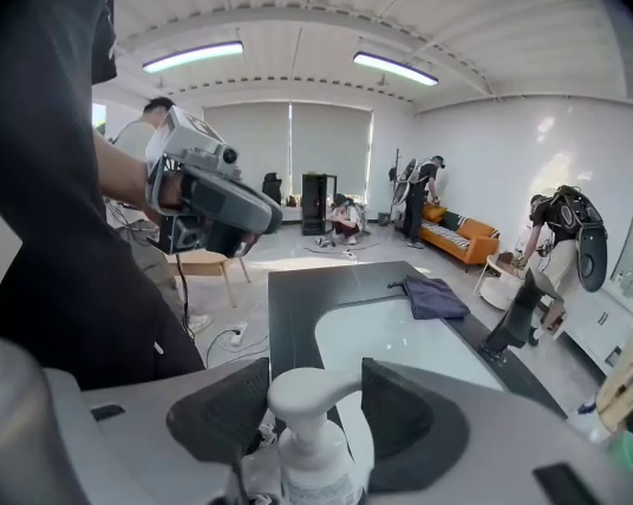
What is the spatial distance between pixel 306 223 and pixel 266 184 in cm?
116.1

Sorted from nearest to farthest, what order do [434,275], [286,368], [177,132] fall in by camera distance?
1. [177,132]
2. [286,368]
3. [434,275]

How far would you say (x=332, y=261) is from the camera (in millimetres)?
2228

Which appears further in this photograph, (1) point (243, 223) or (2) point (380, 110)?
(2) point (380, 110)

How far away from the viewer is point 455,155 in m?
2.558

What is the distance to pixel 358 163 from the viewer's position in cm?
354.5

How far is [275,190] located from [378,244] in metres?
2.149

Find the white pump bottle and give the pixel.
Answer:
[315,464]

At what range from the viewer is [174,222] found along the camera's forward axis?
0.164 metres

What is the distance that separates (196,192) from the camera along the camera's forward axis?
5.50 inches

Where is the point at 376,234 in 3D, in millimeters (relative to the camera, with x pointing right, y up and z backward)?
(1111, 353, -3239)

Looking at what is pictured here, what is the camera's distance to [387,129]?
336.3 cm

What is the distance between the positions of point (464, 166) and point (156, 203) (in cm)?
381.1

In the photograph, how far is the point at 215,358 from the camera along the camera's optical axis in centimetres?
93.7

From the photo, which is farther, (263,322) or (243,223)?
(263,322)

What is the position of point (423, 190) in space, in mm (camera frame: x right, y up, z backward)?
(1891, 1138, -2849)

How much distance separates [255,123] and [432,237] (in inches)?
152.78

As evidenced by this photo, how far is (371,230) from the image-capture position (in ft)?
11.214
